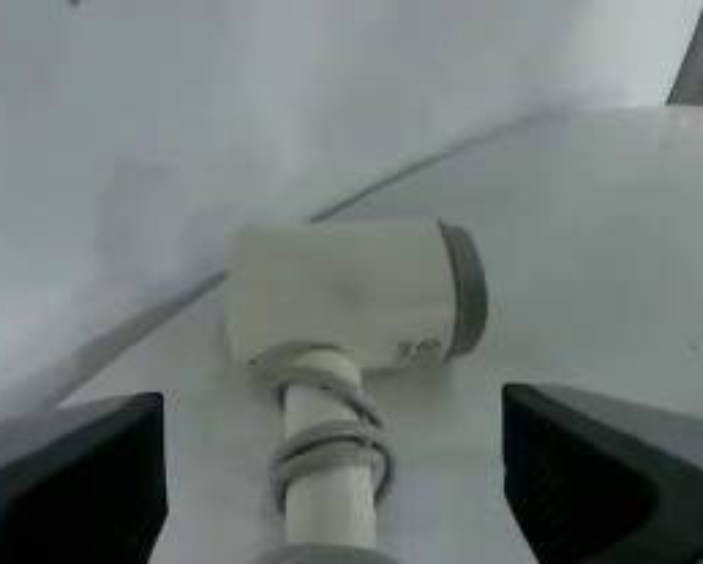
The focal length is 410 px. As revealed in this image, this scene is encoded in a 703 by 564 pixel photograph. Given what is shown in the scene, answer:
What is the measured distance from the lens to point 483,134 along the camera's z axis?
379mm

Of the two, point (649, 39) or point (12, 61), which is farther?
point (649, 39)

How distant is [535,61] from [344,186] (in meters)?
0.249

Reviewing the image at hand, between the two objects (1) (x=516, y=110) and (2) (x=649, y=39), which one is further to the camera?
(2) (x=649, y=39)

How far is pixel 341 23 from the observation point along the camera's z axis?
0.195 metres

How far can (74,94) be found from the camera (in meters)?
0.136

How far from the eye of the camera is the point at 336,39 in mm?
200

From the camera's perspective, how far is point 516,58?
0.326 metres

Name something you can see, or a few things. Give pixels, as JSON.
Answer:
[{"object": "hair dryer", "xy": [355, 295]}]

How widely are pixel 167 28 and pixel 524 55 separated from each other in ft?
1.081

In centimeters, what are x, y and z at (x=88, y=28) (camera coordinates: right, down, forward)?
(-10.2, -9.2, 12.1)

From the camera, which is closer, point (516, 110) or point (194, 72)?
point (194, 72)

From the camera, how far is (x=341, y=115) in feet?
0.802

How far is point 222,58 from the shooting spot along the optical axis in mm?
167

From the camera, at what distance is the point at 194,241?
0.236 metres

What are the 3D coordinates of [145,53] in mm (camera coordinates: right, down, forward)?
(-88, -92, 143)

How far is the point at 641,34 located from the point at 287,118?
675 millimetres

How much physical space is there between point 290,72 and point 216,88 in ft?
0.140
